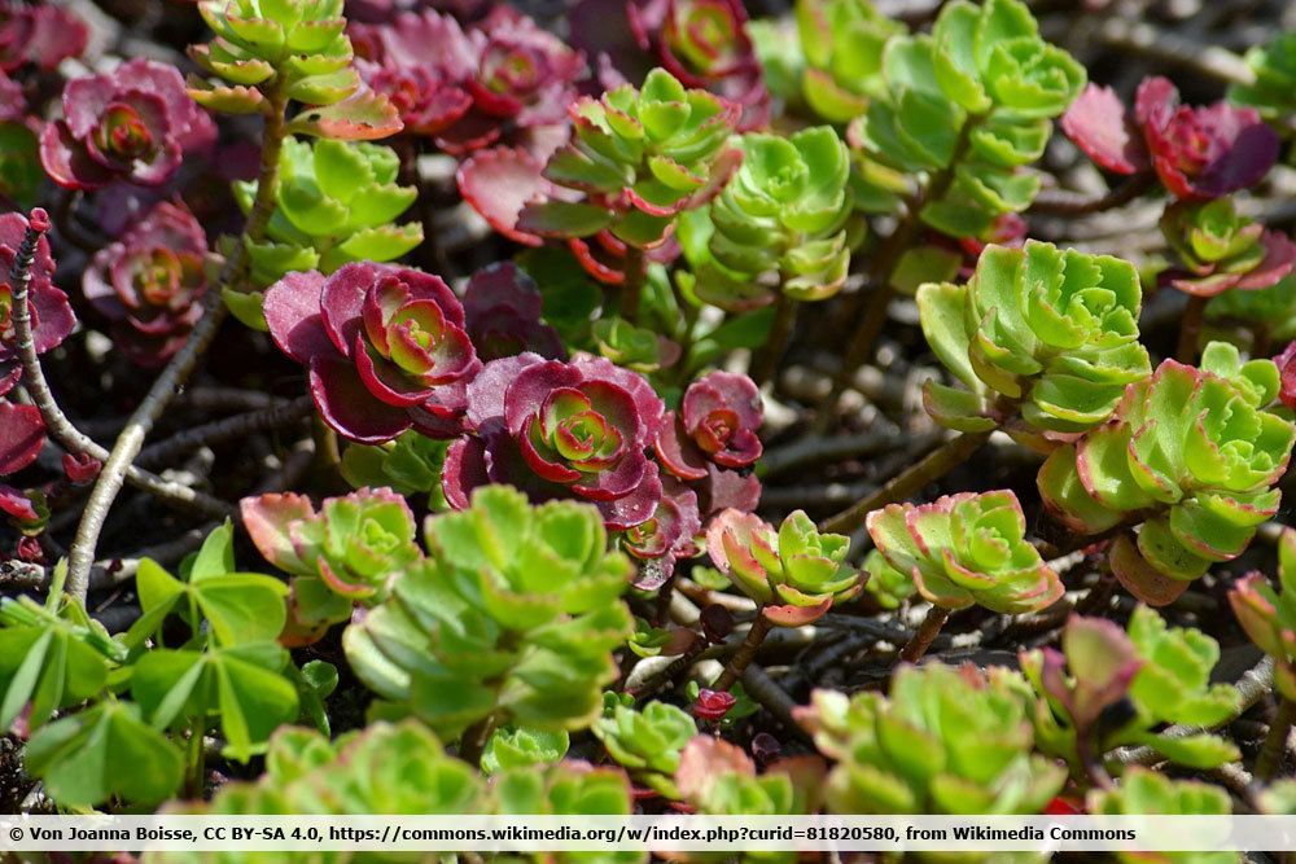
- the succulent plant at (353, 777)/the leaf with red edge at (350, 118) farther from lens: leaf with red edge
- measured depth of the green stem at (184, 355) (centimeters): 24.4
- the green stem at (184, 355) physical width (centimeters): 0.3
